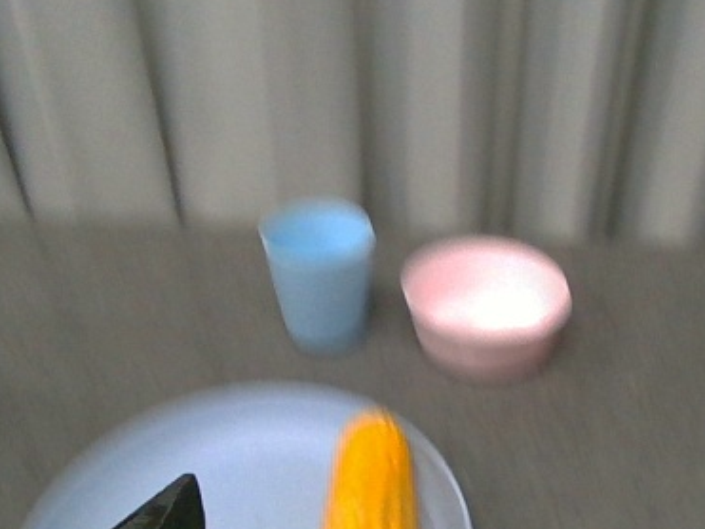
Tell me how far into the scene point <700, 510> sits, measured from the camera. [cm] 40.8 cm.
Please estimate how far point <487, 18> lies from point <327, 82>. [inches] 5.5 in.
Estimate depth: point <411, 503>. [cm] 38.3 cm.
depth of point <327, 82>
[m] 0.643 m.
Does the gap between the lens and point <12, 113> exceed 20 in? Yes.
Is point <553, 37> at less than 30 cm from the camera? No.
